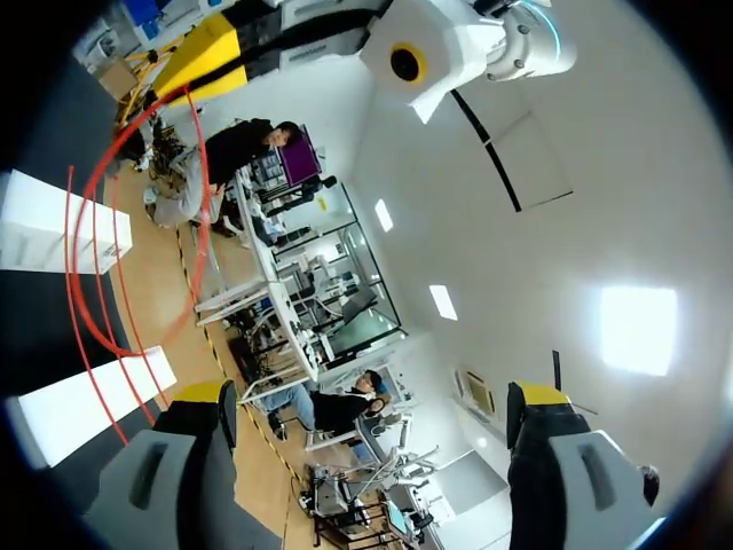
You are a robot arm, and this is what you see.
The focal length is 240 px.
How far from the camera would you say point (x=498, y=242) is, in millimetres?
1966
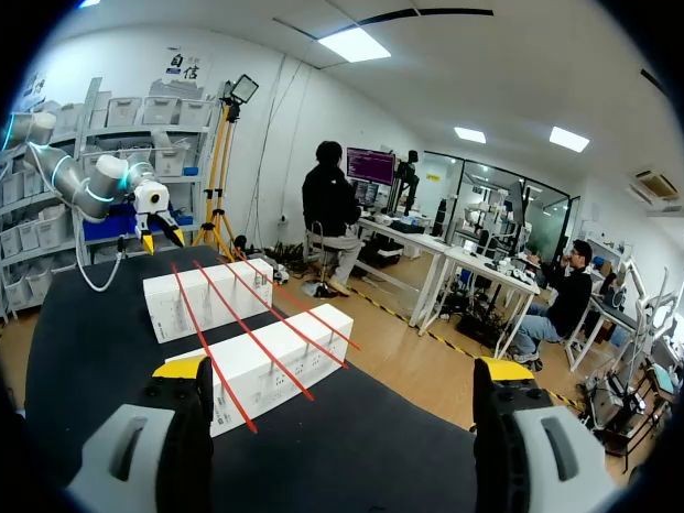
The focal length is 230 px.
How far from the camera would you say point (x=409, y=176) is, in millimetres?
3059
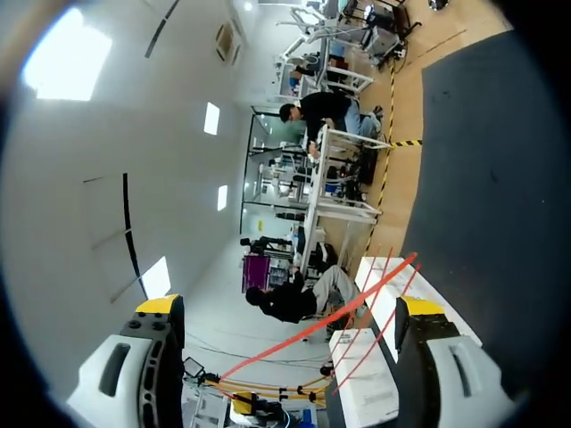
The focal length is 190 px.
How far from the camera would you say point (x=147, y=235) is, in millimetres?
1834
